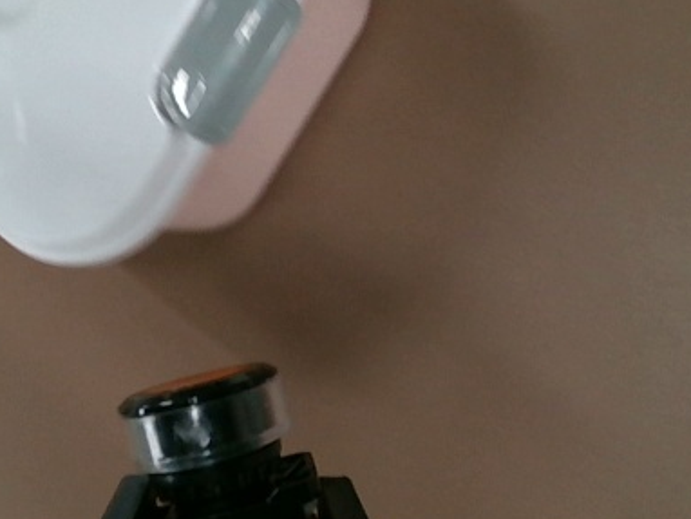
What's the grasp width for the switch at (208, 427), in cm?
1.8 cm.
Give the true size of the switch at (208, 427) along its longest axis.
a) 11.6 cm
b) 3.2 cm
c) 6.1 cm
b)
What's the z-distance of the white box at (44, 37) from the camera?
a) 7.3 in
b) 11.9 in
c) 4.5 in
b)
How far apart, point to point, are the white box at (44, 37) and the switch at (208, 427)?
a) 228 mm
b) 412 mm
a)
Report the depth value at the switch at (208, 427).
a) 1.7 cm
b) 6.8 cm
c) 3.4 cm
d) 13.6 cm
d)
